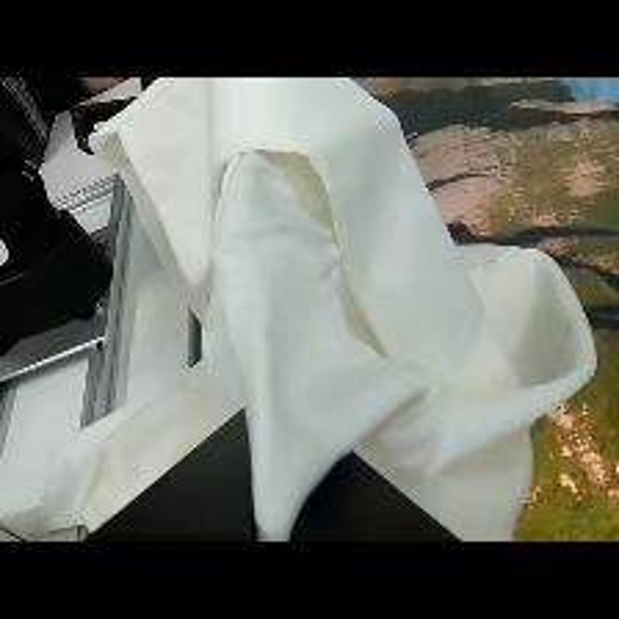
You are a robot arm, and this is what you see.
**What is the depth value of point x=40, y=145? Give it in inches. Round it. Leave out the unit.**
41

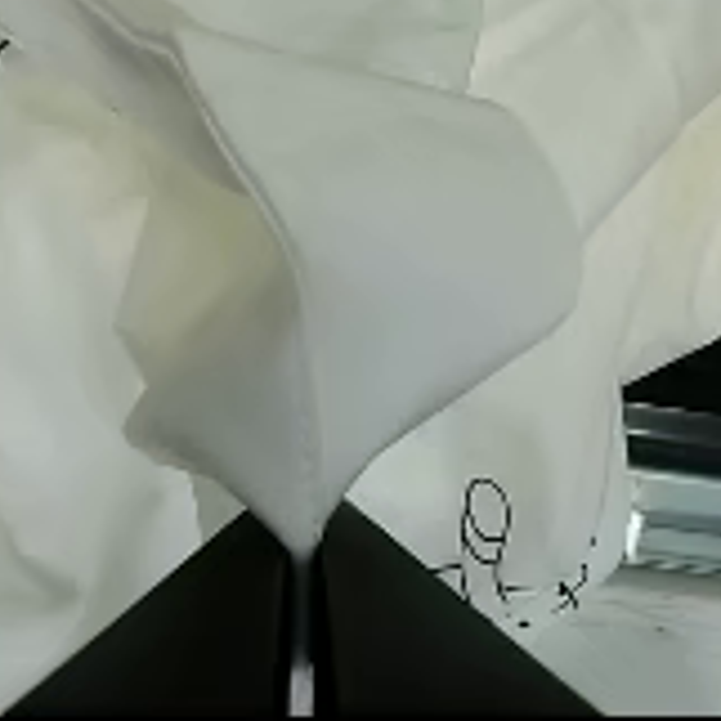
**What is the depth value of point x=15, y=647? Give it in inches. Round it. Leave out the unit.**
15

